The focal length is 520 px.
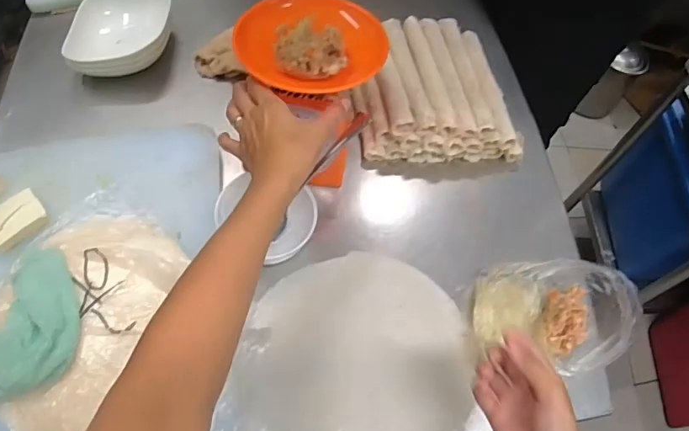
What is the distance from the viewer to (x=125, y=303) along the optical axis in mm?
484

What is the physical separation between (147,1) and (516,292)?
2.039 feet

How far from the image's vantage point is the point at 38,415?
1.366ft

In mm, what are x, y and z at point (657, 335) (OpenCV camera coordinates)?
(1094, 366, 1519)

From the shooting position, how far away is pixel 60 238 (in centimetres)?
51.5

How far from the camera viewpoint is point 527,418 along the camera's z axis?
381mm

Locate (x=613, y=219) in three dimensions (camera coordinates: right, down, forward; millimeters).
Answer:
(846, -16, 1470)

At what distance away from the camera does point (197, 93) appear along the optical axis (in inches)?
26.68

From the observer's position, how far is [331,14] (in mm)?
512

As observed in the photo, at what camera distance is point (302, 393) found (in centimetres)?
49.1

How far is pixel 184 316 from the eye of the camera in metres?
0.35

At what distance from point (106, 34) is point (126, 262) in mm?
377

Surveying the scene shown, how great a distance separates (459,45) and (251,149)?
0.38 metres

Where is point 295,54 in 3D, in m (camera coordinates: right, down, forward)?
(-0.045, -0.157, 0.483)

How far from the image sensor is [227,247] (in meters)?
0.39
